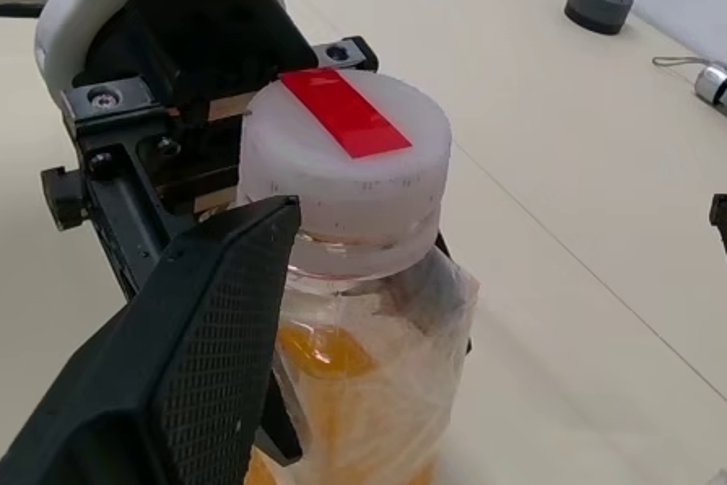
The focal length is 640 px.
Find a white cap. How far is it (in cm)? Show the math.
Position in the image: (370, 207)
Endpoints: (242, 159), (443, 188)
Size in the image = √((443 − 242)² + (188 − 159)²) = 203 px
Actual size ≈ 4.0 cm
Depth = focal length × actual size / size in the image = 640 × 4.0 / 203 = 12.6 cm
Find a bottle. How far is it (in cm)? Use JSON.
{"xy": [376, 310], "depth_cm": 13.4}
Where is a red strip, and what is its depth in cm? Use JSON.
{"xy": [355, 122], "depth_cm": 12.9}
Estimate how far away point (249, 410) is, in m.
0.078
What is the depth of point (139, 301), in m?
0.067
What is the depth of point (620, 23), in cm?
67.3
